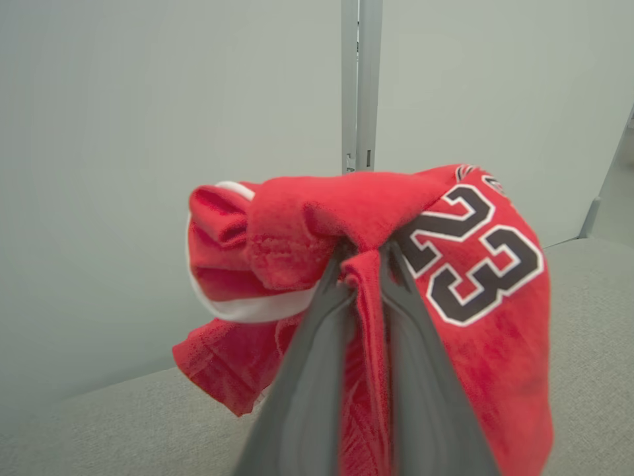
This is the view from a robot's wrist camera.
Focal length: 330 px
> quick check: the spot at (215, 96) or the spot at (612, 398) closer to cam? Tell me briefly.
The spot at (612, 398) is closer to the camera.
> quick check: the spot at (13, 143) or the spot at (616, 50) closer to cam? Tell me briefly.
The spot at (13, 143) is closer to the camera.
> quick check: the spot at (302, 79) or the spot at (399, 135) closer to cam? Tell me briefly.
The spot at (302, 79) is closer to the camera.
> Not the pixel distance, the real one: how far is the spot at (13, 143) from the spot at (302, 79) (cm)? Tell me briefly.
Estimated: 40.6 cm.
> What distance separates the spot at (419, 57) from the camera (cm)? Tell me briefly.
Maybe 58.1 cm.
